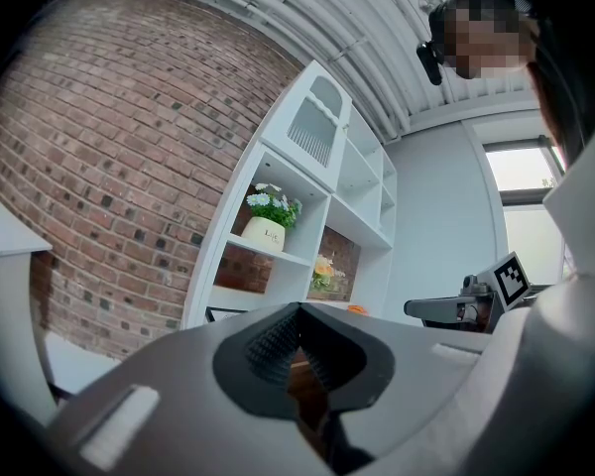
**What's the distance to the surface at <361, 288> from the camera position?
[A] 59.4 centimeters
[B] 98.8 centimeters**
B

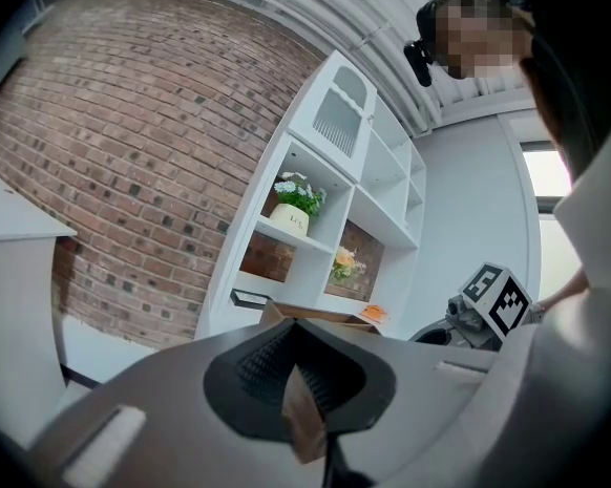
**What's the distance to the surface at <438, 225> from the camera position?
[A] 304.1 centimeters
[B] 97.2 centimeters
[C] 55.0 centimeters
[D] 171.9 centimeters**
B

